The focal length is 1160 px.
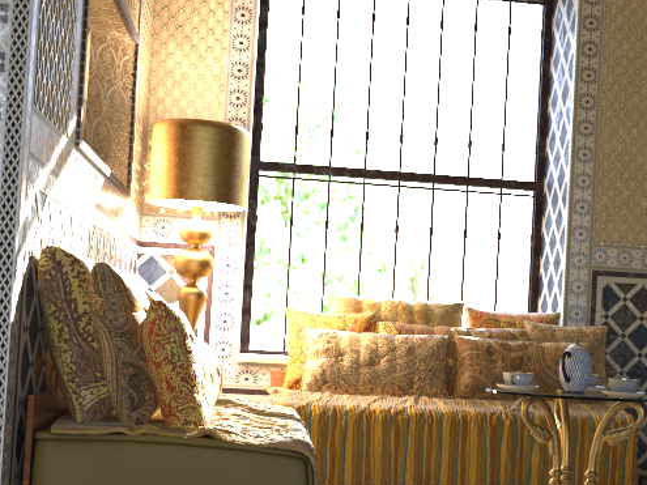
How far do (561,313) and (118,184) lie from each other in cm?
413

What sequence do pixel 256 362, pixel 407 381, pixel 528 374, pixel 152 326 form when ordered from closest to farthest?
pixel 152 326
pixel 528 374
pixel 407 381
pixel 256 362

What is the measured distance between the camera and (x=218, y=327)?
9.87m

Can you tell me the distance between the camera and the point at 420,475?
8.54 m

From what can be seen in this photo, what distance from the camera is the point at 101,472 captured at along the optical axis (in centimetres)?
520

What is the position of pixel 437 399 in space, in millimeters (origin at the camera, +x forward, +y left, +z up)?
(9020, -892, -1234)

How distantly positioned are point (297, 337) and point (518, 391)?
10.4 ft

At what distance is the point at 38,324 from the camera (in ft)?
18.5

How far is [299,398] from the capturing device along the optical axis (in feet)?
28.8

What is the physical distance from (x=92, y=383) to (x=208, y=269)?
11.8 ft

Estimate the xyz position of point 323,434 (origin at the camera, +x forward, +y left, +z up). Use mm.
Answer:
(8531, -1, -1418)

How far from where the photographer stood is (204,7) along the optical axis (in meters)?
10.1

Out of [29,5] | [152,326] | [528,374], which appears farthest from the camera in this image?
[528,374]

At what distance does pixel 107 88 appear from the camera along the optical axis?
859cm

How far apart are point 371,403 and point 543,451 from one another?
1354mm

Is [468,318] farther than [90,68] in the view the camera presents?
Yes

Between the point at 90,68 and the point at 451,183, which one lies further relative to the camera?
the point at 451,183

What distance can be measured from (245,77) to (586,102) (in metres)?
2.99

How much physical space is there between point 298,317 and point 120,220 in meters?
1.74

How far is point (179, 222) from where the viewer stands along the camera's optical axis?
32.6 feet

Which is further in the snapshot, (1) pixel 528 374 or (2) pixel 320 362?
(2) pixel 320 362

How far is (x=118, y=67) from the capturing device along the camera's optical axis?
343 inches

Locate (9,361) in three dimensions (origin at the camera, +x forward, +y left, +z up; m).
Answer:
(4.85, 1.26, -0.49)
